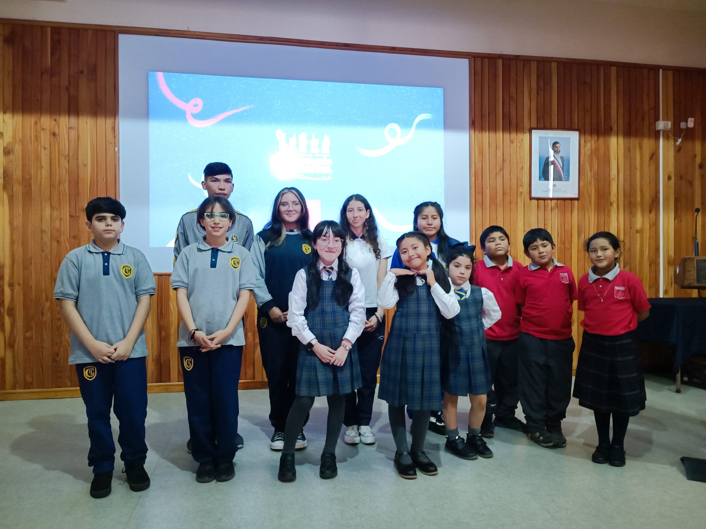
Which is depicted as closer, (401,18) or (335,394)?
(335,394)

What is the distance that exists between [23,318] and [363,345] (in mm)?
2614

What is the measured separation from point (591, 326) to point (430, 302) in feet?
2.84

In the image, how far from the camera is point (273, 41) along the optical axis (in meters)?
3.75

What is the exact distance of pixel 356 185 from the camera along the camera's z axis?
3.85 m

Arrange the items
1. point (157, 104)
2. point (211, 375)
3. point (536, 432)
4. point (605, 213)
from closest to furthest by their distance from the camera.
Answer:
1. point (211, 375)
2. point (536, 432)
3. point (157, 104)
4. point (605, 213)

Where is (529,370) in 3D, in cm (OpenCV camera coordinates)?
(96, 58, 259)

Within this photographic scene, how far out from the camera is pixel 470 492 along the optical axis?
201cm

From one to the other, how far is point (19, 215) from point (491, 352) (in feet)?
11.2

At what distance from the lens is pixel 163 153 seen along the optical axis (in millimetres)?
3592

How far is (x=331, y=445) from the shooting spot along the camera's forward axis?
7.20ft

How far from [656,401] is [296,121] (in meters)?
3.39

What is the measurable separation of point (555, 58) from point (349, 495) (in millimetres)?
3962

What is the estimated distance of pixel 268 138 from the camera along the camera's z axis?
3.73 m

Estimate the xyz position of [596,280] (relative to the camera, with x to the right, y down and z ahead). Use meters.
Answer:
(1.22, 0.08, 2.39)

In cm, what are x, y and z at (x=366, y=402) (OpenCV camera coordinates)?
(8, 76, 262)

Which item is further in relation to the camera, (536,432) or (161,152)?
(161,152)

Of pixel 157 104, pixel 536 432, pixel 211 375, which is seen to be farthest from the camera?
pixel 157 104

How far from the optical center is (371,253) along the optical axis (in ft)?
8.39

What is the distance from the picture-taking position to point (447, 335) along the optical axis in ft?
7.52

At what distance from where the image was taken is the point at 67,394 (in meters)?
3.51

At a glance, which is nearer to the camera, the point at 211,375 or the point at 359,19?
the point at 211,375

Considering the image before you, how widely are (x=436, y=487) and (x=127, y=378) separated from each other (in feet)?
4.60
